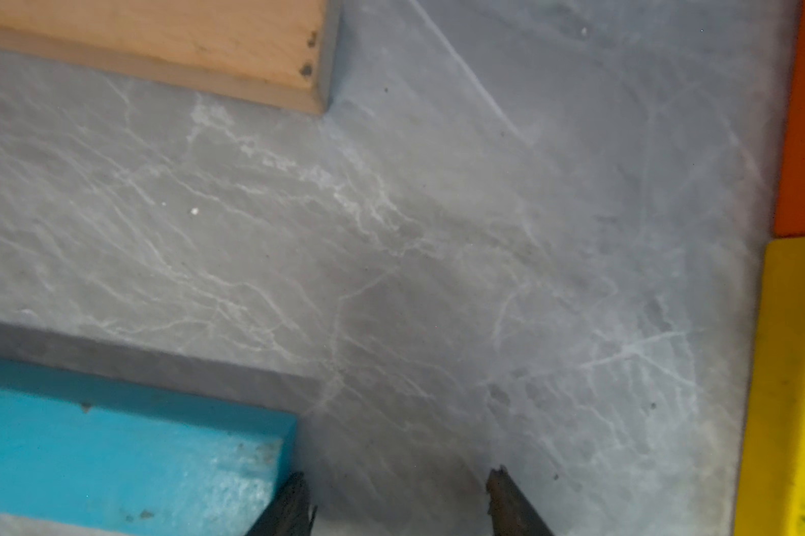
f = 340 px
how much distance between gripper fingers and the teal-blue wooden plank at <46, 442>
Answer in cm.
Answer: 8.8
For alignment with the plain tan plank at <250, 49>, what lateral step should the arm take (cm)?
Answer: left 3.4
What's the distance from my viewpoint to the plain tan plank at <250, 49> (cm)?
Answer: 7.6
